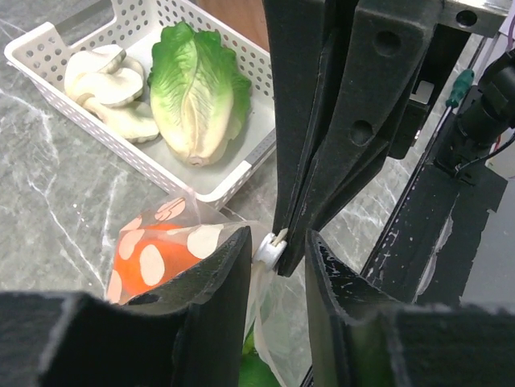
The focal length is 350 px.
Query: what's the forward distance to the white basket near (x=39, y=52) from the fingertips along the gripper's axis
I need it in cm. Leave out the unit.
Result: 29.8
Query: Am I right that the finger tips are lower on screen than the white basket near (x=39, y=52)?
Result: yes
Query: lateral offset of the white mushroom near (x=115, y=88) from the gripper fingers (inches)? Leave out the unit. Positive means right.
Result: -8.0
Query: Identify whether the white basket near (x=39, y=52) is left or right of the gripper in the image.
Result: left
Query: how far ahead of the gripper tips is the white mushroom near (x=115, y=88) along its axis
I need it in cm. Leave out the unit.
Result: 26.6
